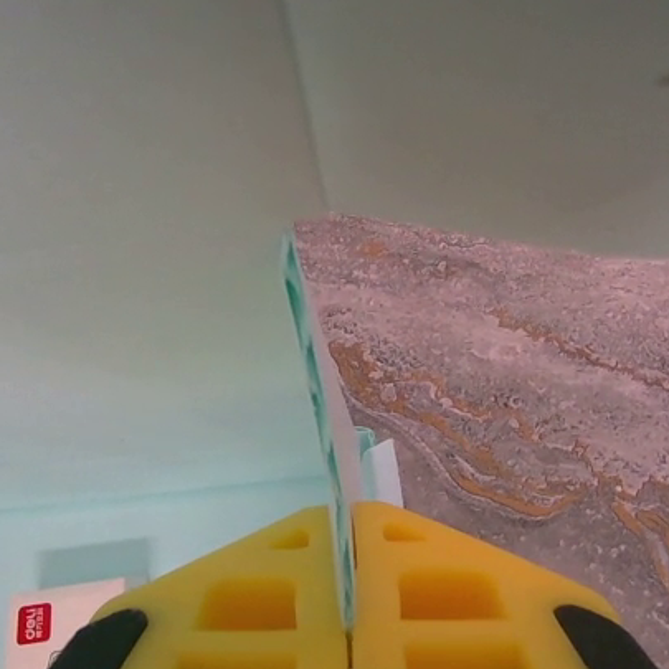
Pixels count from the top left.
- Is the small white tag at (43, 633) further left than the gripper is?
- Yes
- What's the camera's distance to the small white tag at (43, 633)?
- 6.5 inches
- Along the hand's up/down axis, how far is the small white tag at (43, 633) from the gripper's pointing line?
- 3.0 inches down
